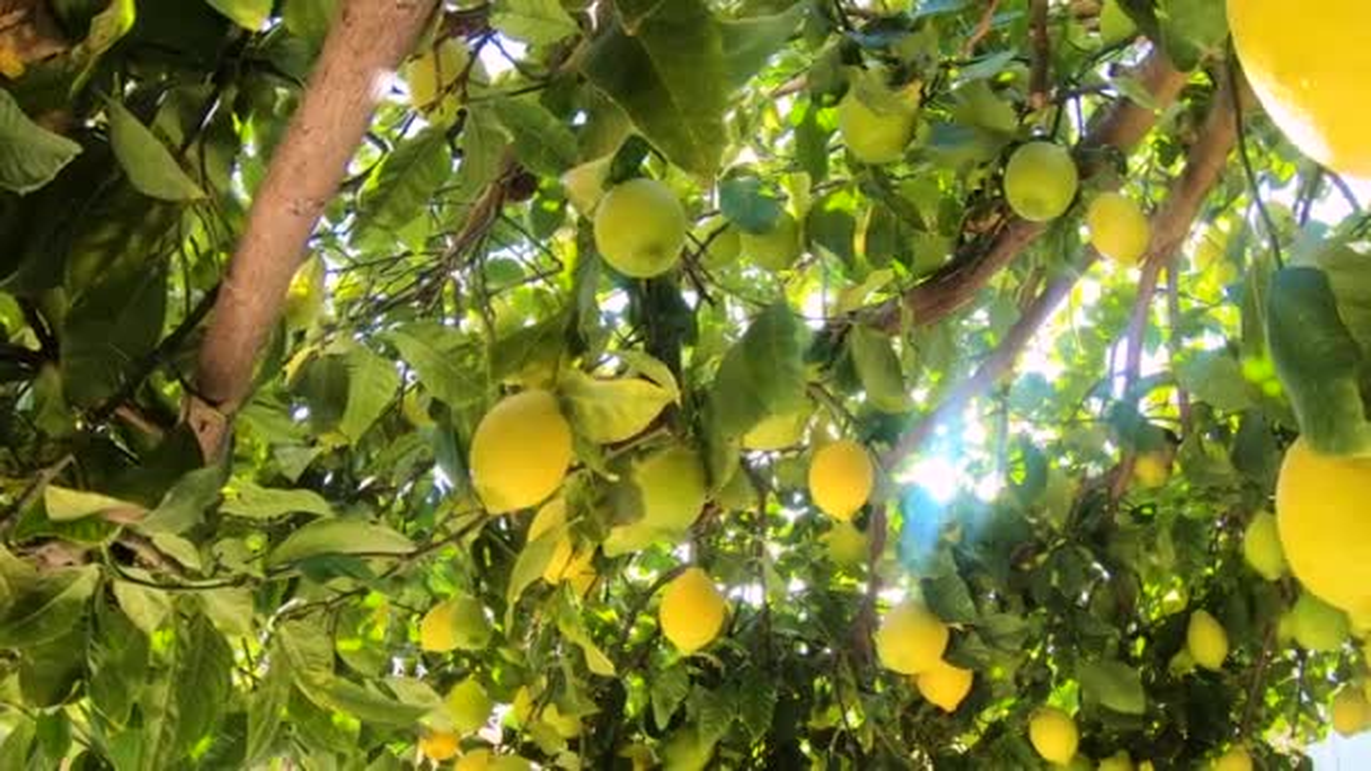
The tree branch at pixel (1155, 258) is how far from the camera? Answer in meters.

roughly 1.65 m

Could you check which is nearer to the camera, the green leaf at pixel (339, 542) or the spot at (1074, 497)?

the green leaf at pixel (339, 542)

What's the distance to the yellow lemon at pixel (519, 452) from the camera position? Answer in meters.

roughly 1.25 m

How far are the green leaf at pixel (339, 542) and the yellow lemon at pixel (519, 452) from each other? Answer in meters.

roughly 0.13 m

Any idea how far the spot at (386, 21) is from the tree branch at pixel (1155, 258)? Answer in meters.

roughly 0.87 m

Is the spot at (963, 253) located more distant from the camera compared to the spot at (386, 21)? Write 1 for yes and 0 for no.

1

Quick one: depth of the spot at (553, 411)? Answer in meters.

roughly 1.28 m

